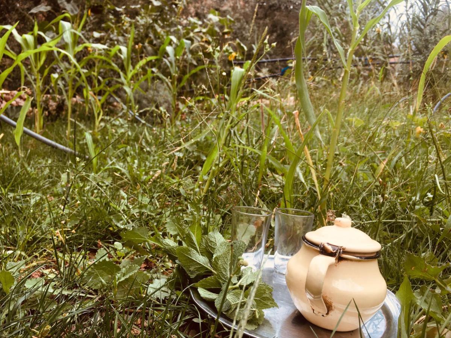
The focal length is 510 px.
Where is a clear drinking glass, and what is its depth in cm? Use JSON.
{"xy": [289, 234], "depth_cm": 78.5}
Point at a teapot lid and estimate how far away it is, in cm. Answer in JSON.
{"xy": [344, 237], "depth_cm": 65.6}
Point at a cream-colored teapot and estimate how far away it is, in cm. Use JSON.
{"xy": [336, 276], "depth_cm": 64.0}
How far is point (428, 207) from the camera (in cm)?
95.5
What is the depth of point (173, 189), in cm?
114.7
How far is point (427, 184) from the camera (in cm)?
104.8
